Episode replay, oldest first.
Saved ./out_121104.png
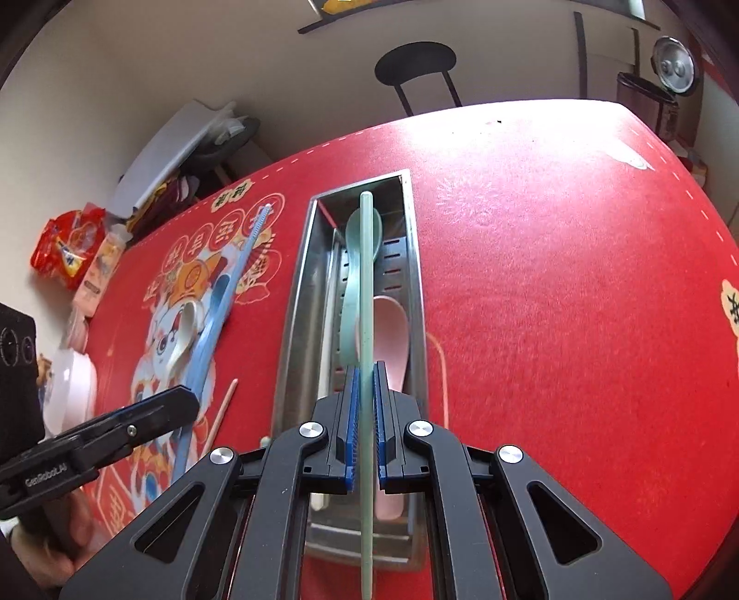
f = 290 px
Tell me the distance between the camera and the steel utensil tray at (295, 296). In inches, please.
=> 8 inches.
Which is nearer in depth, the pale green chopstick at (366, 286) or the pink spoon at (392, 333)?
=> The pale green chopstick.
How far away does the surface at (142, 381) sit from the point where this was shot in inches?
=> 12 inches.
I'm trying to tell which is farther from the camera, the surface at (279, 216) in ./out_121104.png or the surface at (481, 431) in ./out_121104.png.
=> The surface at (279, 216) in ./out_121104.png.
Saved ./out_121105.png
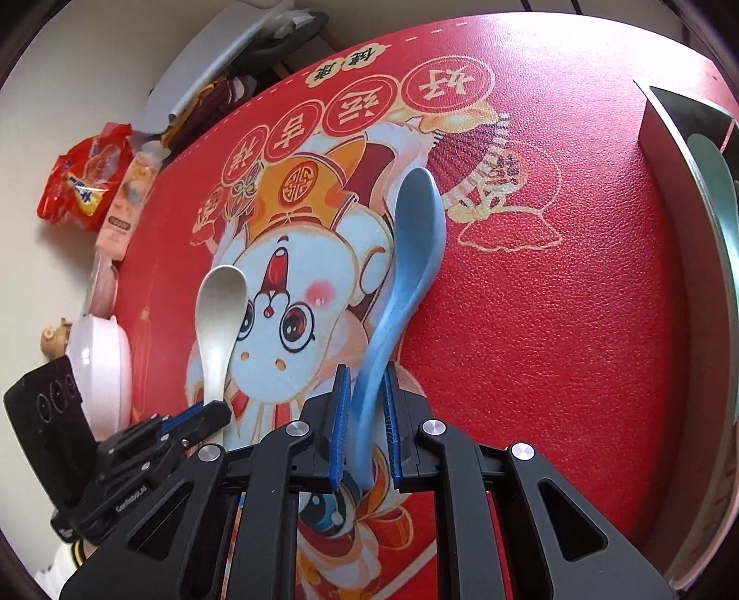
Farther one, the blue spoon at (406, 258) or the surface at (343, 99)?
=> The surface at (343, 99).
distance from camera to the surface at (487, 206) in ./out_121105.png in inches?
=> 5 inches.
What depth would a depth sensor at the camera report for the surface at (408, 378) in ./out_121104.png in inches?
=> 7 inches.
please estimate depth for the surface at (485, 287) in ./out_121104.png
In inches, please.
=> 8 inches.
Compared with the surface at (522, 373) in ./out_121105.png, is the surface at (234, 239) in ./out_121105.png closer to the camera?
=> No.
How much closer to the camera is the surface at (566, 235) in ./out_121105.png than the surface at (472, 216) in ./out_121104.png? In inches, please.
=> 5 inches.
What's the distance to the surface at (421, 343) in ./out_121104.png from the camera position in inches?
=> 6 inches.
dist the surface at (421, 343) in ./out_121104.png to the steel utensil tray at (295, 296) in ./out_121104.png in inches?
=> 4 inches.
